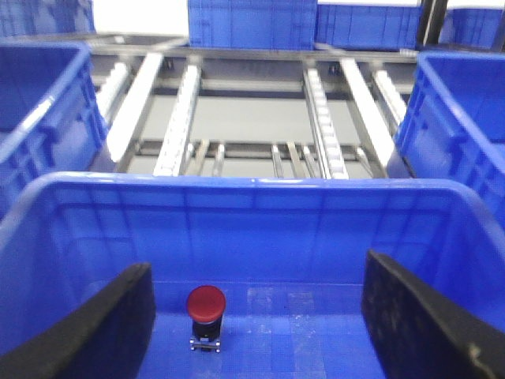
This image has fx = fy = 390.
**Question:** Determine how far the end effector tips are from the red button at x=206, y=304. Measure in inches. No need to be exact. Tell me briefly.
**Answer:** 11 in.

